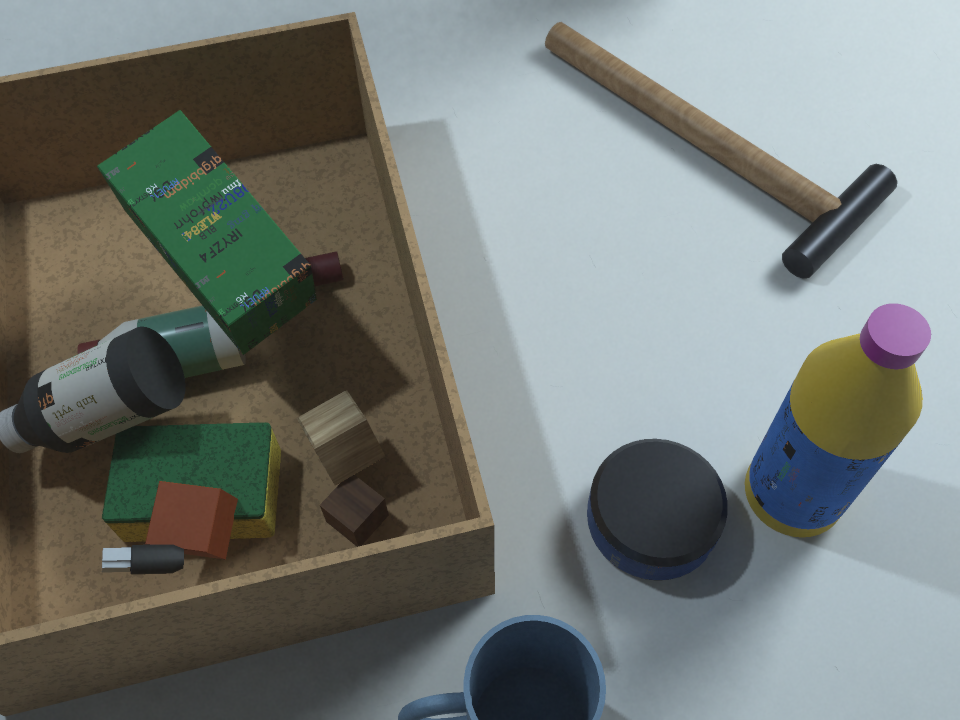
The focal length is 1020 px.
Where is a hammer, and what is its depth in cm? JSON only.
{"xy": [738, 154], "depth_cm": 78.1}
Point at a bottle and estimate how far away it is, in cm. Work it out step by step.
Pixel: (96, 394)
Edges: (71, 357), (106, 437)
Apparent size = sqrt((106 - 71)^2 + (437 - 357)^2) = 87 px
Real size ≈ 5.3 cm
Distance = focal length * real size / apparent size = 1020 * 5.3 / 87 = 62.1 cm
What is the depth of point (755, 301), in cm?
74.1
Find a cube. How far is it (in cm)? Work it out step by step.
Pixel: (341, 437)
Edges: (323, 404), (360, 470)
Apparent size = sqrt((360 - 323)^2 + (470 - 404)^2) = 76 px
Real size ≈ 4.8 cm
Distance = focal length * real size / apparent size = 1020 * 4.8 / 76 = 64.4 cm
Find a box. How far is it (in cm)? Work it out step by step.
Pixel: (211, 231)
Edges: (136, 139), (286, 322)
Apparent size = sqrt((286 - 136)^2 + (322 - 139)^2) = 237 px
Real size ≈ 14.6 cm
Distance = focal length * real size / apparent size = 1020 * 14.6 / 237 = 62.8 cm
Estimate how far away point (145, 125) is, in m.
0.760
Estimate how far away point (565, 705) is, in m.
0.597
